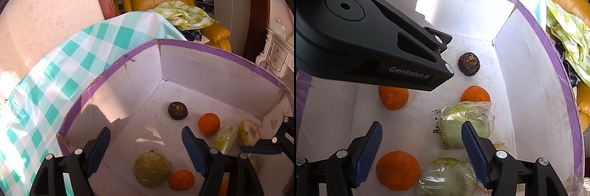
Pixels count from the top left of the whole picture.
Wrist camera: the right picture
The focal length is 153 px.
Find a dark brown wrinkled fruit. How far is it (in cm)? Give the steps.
Location: (468, 64)
Edge pixels: (460, 55), (477, 72)
Apparent size = sqrt((477 - 460)^2 + (72 - 55)^2) = 24 px
Physical size ≈ 3.7 cm
Depth = focal length * physical size / apparent size = 153 * 3.7 / 24 = 23.6 cm
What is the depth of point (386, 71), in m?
0.061
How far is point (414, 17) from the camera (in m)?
0.249
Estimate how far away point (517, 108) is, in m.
0.204
